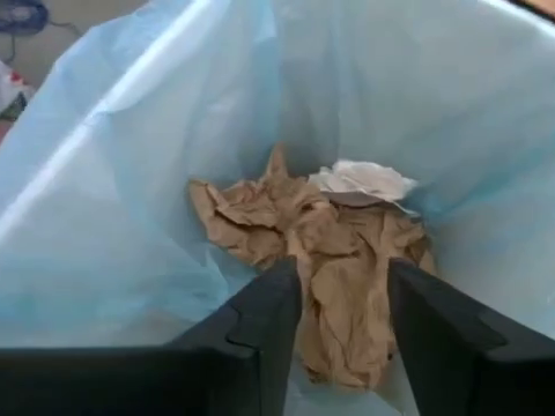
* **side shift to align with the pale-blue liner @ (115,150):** 8 cm to the left
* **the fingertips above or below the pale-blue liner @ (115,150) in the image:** below
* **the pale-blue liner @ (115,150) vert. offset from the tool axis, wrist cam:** 3 cm up
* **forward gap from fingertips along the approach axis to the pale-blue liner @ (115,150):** 3 cm
